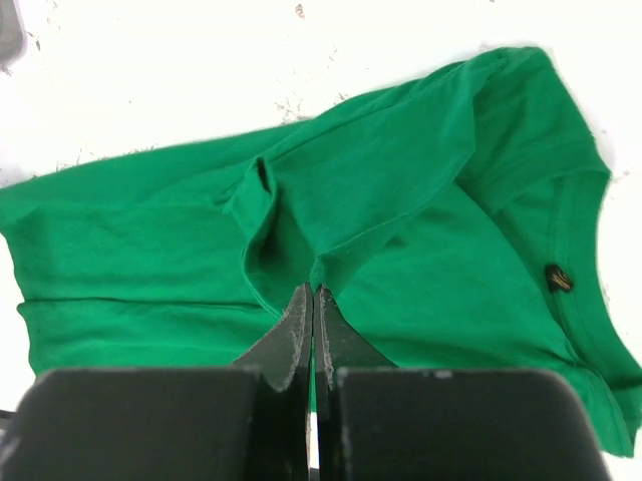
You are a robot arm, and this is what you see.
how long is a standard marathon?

A marathon is about 42.2 km long.

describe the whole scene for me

A green piece of fabric, apparently a garment, lies folded and a bit rumpled on a white surface with some worn or dirty marks. Dark gripper fingers come in from the bottom of the frame, with their tips meeting over the cloth. There's a small dark item on the right part of the fabric and part of a grey object in the top left corner.

please estimate depth for the point at [163, 213]
Measure in cm.

37.0

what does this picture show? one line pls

A dark two-fingered gripper over a folded green garment on a scuffed white surface.

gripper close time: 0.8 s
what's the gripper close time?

0.8 s

